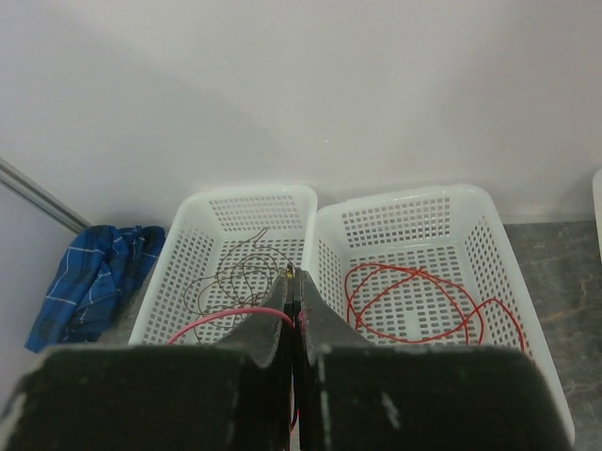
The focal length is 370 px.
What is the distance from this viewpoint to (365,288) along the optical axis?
59.3 cm

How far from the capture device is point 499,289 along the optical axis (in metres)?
0.475

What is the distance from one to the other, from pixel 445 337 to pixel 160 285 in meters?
0.447

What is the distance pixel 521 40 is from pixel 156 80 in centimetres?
42.5

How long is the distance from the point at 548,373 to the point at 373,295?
251mm

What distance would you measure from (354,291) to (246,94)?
0.340 m

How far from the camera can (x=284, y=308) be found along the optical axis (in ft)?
0.331

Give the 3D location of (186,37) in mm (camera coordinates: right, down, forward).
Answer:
(-129, -217, 417)

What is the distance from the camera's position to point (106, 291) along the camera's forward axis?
67.0 cm

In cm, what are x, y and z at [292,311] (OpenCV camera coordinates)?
(-0.2, 2.3, 10.0)

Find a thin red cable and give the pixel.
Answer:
(249, 310)

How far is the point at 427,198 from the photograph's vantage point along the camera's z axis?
21.57 inches

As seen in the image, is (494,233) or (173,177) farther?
(173,177)

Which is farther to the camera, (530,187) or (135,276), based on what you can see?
(135,276)

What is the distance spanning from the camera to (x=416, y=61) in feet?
1.328

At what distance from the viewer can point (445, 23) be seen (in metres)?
0.366

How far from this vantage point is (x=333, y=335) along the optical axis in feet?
0.268

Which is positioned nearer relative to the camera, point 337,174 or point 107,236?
point 337,174
